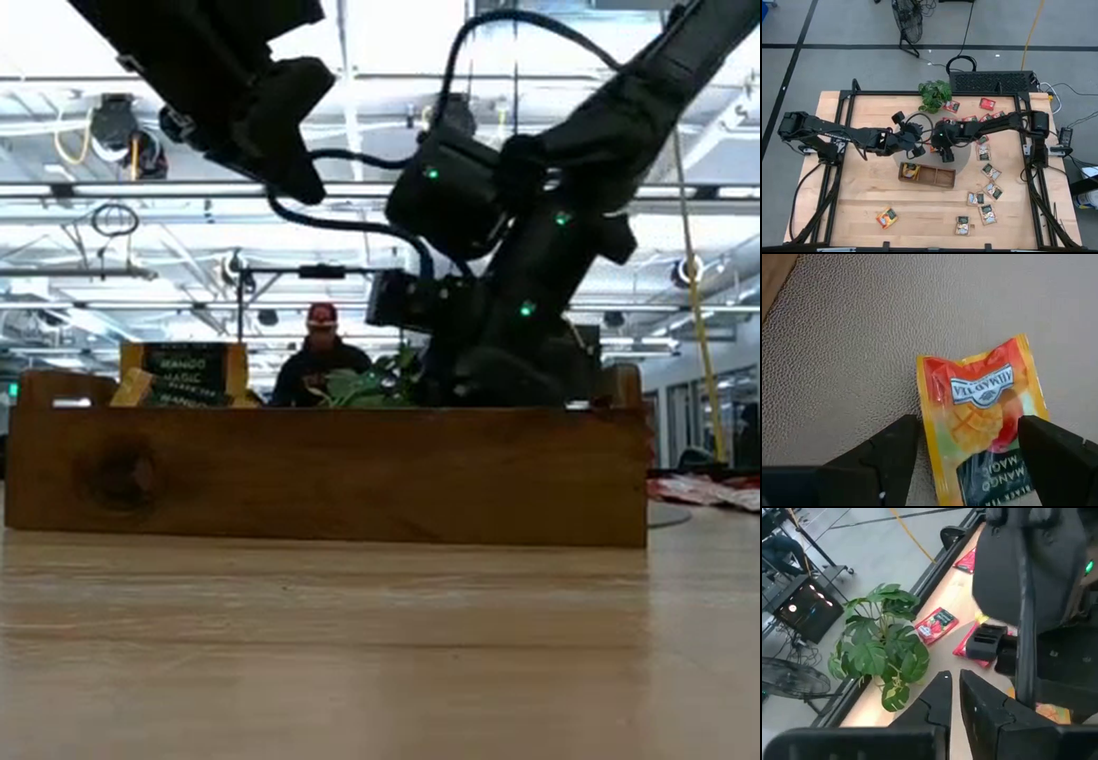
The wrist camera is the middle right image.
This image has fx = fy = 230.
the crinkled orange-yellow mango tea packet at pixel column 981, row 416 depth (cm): 10
